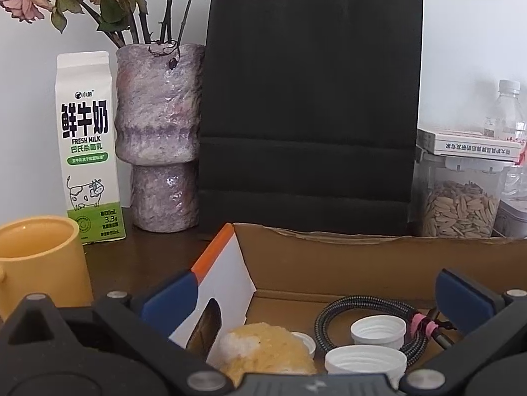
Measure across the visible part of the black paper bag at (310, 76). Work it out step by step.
Actual span: about 24.8 cm
Endpoints: (203, 72), (419, 82)
Span in pixels = sqrt((419 - 203)^2 + (82 - 72)^2) = 216 px
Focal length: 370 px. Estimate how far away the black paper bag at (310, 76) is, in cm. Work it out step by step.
Distance from the camera = focal length * actual span / span in pixels = 370 * 24.8 / 216 = 42.5 cm
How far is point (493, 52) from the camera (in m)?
0.50
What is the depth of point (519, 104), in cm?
49.1
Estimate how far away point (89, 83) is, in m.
0.36
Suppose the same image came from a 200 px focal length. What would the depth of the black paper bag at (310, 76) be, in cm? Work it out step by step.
Distance from the camera = focal length * actual span / span in pixels = 200 * 24.8 / 216 = 23.0 cm
